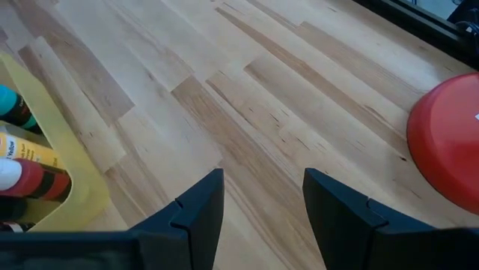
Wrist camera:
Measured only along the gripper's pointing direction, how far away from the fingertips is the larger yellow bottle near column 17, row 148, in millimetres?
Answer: To be level with the larger yellow bottle near column 17, row 148, the gripper must still advance 114 millimetres.
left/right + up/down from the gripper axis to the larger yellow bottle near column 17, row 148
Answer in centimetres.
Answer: In the gripper's frame, pointing the fingers straight at the larger yellow bottle near column 17, row 148 calls for a shift of 22.9 centimetres left and 3.8 centimetres down.
